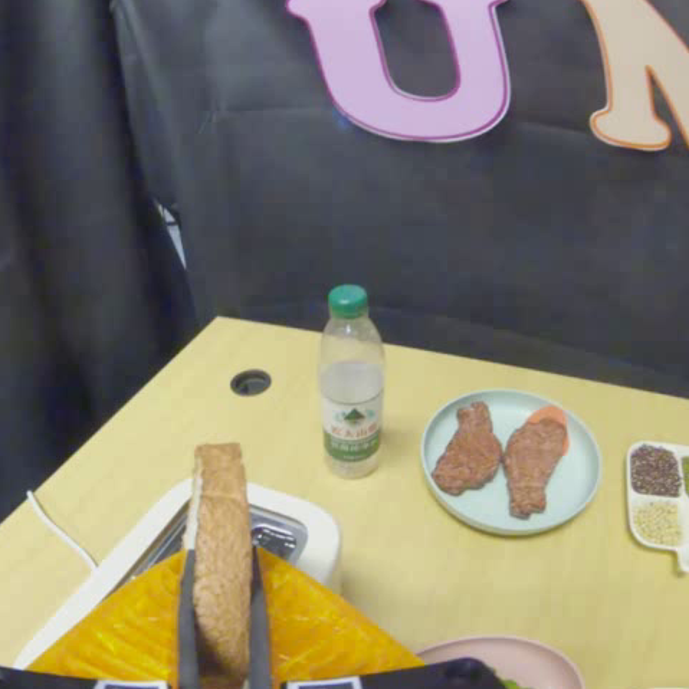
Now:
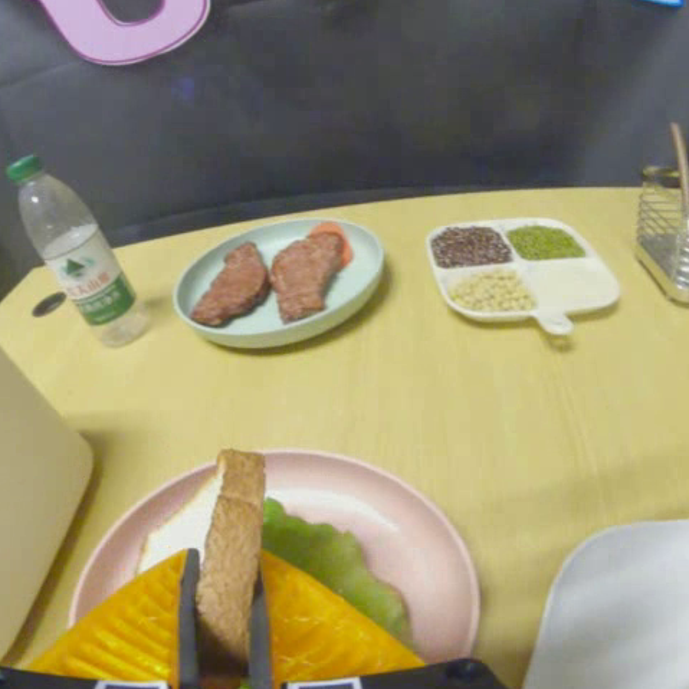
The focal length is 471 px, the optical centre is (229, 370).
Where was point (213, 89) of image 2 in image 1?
[478, 206]
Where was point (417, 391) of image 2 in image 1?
[589, 599]
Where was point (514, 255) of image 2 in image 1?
[681, 489]
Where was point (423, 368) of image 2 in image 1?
[597, 580]
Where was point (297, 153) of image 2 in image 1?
[528, 294]
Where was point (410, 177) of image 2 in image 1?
[611, 348]
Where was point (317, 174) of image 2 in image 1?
[536, 319]
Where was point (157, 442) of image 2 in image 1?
[389, 601]
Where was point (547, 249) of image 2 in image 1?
out of view
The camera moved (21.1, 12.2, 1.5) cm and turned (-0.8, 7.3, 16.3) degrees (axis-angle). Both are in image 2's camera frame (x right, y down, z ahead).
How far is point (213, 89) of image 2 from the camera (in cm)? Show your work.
Match in image 1: (478, 206)
Lens distortion: too large to triangulate
Depth ≈ 57.4 cm
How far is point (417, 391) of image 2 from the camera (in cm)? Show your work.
Match in image 1: (589, 599)
Lens distortion: too large to triangulate
Depth ≈ 31.3 cm
